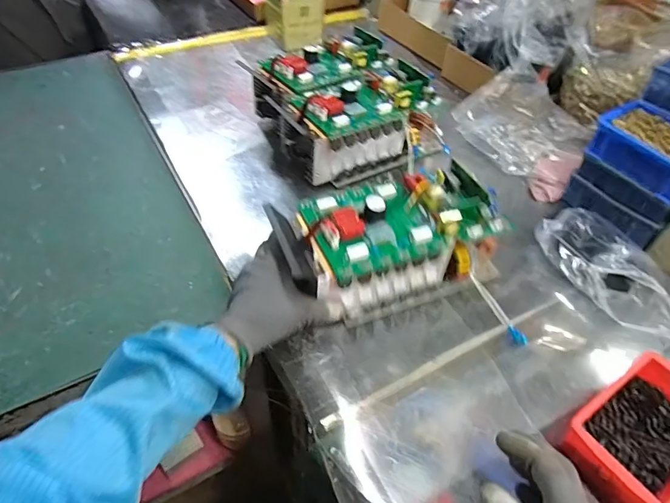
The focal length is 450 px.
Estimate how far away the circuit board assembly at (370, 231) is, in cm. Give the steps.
Endpoints: (289, 270), (503, 221)
True size ≈ 26.6 cm
Apparent size = sqrt((503 - 289)^2 + (270 - 221)^2) = 220 px
Depth = focal length * true size / apparent size = 450 * 26.6 / 220 = 54.4 cm
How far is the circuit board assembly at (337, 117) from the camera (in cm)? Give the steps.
Endpoints: (275, 125), (431, 78)
True size ≈ 27.4 cm
Apparent size = sqrt((431 - 275)^2 + (125 - 78)^2) = 163 px
Depth = focal length * true size / apparent size = 450 * 27.4 / 163 = 75.6 cm
